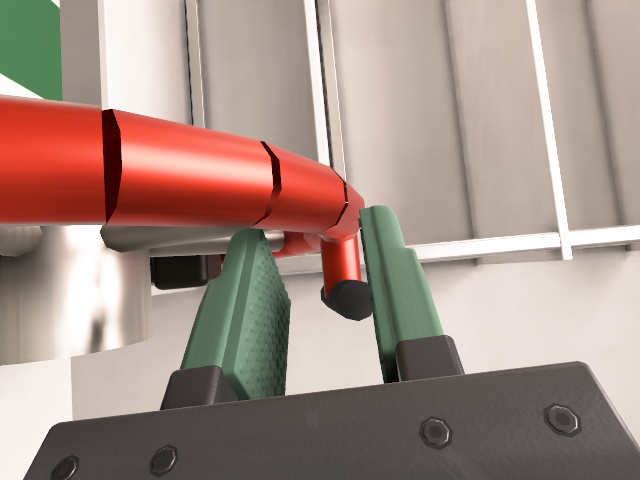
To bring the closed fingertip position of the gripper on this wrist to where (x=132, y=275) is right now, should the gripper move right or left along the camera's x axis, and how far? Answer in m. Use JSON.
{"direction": "left", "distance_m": 0.078}

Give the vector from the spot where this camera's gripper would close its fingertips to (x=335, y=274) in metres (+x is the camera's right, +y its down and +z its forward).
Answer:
(0.006, 0.008, 0.040)

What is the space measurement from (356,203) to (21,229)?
0.366 feet

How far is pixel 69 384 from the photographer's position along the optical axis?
0.38m

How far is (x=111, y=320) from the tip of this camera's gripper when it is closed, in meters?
0.09

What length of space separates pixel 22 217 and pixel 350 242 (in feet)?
0.42

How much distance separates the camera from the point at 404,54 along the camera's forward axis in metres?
1.27

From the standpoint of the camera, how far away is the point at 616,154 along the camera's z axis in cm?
118.0

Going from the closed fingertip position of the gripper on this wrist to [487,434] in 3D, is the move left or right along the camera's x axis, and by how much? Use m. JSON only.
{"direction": "right", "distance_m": 0.024}

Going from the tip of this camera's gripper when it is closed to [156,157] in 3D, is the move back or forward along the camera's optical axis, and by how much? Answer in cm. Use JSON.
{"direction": "back", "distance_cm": 6.3}

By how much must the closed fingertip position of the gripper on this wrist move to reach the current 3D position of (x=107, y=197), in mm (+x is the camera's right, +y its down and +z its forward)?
(-46, -16, -50)

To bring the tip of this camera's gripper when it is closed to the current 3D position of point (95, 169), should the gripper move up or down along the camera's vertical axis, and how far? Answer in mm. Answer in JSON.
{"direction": "up", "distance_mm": 19}

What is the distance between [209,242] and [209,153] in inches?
5.08

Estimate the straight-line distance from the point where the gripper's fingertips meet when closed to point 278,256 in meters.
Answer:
0.12

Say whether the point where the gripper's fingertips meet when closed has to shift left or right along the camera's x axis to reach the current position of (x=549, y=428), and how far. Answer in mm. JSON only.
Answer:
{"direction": "right", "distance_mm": 32}

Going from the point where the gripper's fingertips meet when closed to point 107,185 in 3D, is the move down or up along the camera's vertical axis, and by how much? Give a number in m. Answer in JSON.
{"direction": "up", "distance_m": 0.019}

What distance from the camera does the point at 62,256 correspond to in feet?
0.46

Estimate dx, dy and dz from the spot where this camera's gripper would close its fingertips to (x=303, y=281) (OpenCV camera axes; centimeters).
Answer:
(-5.3, 12.6, 109.8)

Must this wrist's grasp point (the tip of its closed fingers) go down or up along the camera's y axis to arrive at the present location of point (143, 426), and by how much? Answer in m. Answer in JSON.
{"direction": "down", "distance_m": 0.026}

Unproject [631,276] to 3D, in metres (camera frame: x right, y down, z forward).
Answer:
(0.951, 0.111, 1.172)
